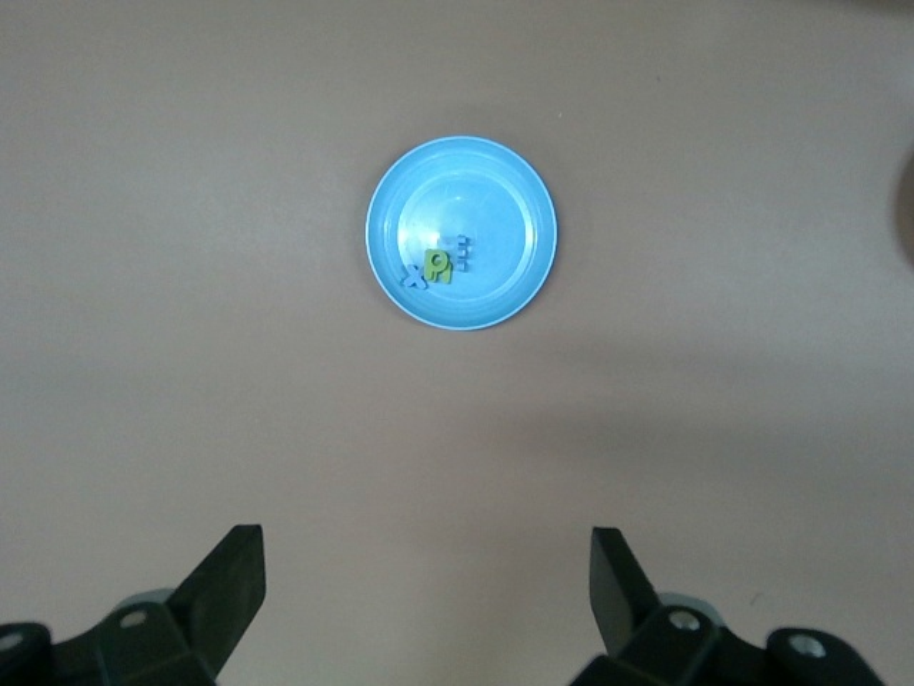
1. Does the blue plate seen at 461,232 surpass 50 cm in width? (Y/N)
N
